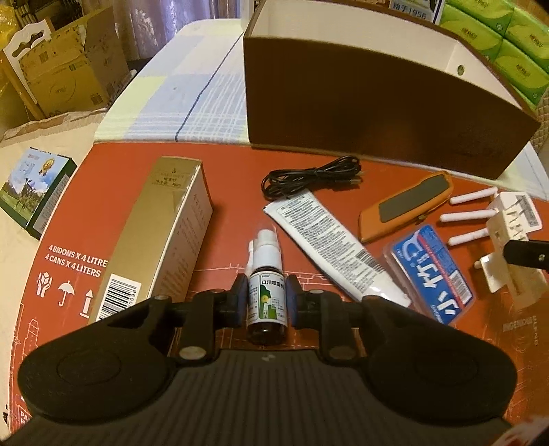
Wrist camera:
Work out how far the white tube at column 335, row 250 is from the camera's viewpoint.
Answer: 19.0 centimetres.
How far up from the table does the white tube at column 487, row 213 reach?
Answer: 1.9 centimetres.
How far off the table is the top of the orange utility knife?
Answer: 1.8 centimetres.
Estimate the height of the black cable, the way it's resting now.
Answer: 2.1 centimetres.
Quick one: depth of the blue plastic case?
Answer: 16.2 centimetres.
